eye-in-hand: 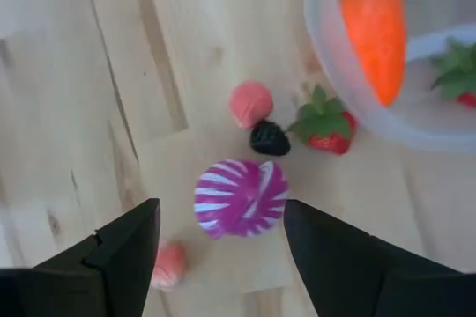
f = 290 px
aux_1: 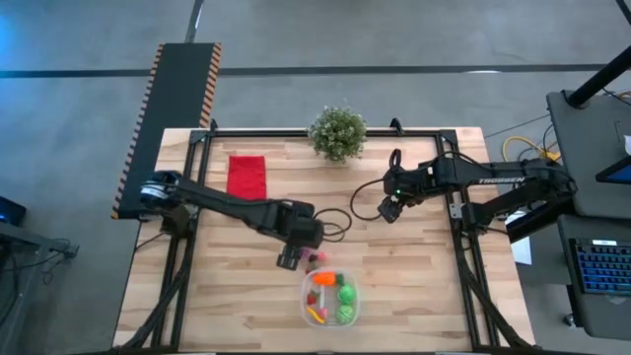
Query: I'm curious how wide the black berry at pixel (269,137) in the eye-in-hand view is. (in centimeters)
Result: I'd say 2.5 cm.
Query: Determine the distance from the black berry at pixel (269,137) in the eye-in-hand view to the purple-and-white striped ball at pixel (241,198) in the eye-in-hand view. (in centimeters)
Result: Around 4.7 cm, point to point.
